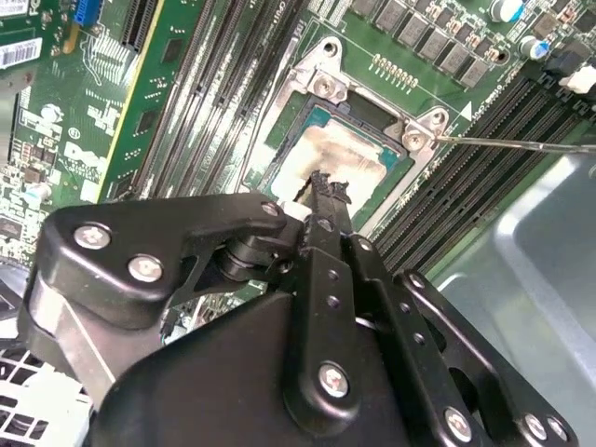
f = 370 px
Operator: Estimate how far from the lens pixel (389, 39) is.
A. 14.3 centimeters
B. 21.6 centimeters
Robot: A.
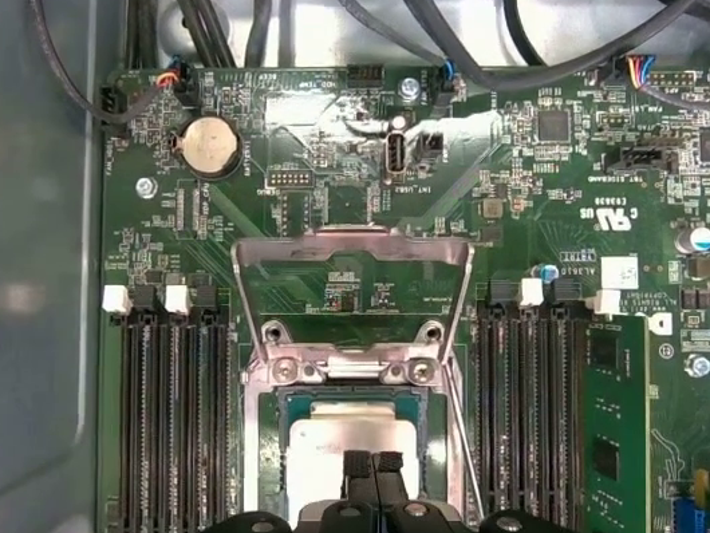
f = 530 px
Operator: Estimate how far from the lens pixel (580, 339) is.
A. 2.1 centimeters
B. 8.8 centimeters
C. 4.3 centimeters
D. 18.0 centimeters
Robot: D.
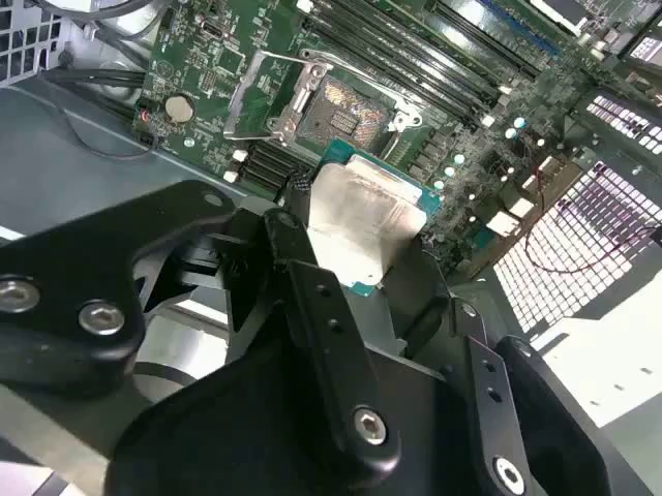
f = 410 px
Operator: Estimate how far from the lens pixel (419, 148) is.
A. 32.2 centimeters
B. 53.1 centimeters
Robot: A.
